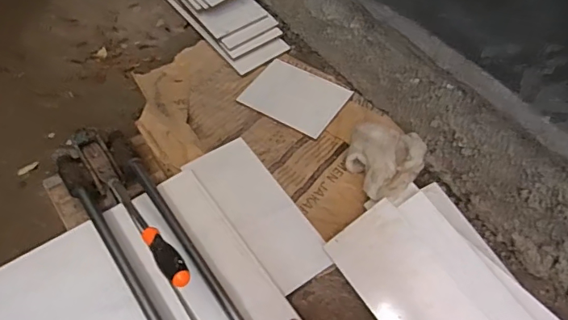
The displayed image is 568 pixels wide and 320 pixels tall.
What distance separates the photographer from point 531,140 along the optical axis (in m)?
0.724

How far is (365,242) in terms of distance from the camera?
2.740ft

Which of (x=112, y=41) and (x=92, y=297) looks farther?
(x=112, y=41)

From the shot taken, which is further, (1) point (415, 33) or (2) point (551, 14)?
(1) point (415, 33)

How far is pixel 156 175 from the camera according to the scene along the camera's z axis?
0.905 metres

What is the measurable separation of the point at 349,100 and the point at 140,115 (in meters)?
0.453

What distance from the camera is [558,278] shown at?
2.693 feet

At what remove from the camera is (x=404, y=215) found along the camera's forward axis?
838mm

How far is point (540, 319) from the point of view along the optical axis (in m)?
0.741

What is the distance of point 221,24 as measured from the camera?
1.155 metres

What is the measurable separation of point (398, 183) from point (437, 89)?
0.597 feet

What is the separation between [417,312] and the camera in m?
0.778

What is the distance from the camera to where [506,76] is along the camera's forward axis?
2.248 ft

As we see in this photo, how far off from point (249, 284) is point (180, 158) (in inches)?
12.21

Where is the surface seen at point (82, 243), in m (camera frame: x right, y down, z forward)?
(-0.330, 0.137, 0.792)

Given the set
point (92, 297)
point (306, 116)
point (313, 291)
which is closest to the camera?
point (92, 297)

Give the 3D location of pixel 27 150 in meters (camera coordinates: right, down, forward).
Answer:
(-0.529, -0.019, 1.000)

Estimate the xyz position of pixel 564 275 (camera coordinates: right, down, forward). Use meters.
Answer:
(0.470, 0.193, 0.810)

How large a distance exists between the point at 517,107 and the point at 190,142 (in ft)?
1.980

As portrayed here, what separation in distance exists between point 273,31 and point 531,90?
0.670 m

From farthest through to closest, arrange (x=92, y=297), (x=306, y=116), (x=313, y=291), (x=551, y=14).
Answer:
(x=306, y=116)
(x=313, y=291)
(x=92, y=297)
(x=551, y=14)

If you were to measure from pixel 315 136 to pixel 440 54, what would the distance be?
319mm

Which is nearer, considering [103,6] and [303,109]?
[303,109]
